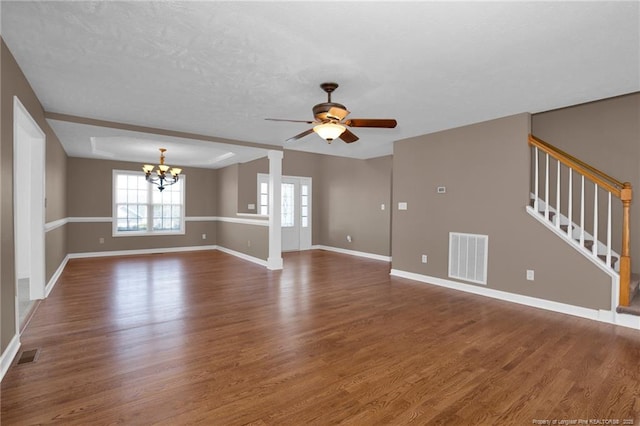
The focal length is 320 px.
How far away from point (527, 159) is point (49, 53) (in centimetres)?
503

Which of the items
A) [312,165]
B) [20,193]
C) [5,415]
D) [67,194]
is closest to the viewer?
[5,415]

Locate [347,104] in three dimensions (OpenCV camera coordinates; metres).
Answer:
(0.32, -1.27, 3.79)

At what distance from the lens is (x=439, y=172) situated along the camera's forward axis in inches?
199

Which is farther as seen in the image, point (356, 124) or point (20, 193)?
point (20, 193)

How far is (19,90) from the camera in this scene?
2.82 metres

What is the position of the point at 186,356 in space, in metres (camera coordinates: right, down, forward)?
(-1.08, 1.16, 2.62)

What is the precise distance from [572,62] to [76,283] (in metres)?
6.75

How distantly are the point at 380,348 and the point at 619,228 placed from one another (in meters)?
3.46

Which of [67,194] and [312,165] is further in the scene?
[312,165]

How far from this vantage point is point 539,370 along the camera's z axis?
242 centimetres

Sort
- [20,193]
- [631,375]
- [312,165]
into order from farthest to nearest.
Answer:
[312,165] → [20,193] → [631,375]

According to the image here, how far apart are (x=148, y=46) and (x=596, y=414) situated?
388cm

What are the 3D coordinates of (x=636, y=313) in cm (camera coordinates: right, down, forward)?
(316, 100, 323)

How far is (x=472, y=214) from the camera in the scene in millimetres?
4641

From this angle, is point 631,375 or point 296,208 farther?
point 296,208

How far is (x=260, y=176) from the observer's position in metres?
8.49

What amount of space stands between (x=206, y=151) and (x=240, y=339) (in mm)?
4876

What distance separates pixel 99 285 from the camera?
492cm

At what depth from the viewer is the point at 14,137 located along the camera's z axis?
269cm

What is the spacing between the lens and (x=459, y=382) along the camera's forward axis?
2.26 meters

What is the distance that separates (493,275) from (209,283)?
13.7ft

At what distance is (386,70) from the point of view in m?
2.87
